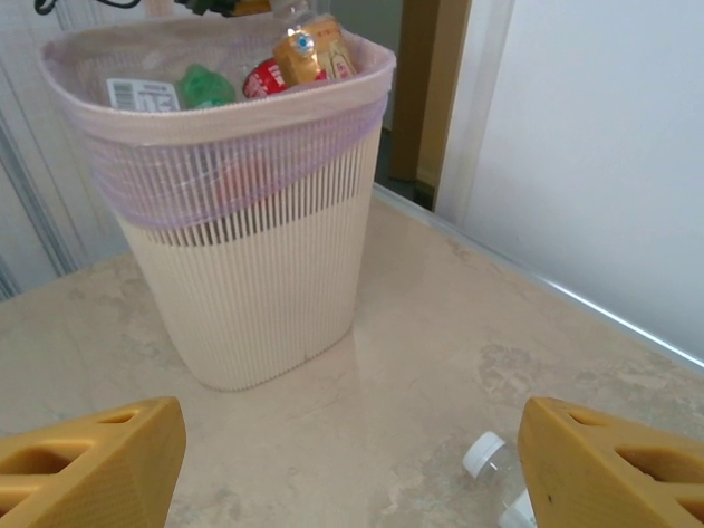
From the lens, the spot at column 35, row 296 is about 55.1 centimeters away.
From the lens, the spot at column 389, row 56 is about 35.1 centimeters away.
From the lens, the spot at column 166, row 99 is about 36.6 centimeters away.
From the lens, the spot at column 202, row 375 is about 44.2 centimeters away.
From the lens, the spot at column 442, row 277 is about 60.5 centimeters away.
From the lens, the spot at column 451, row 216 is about 79.6 centimeters away.
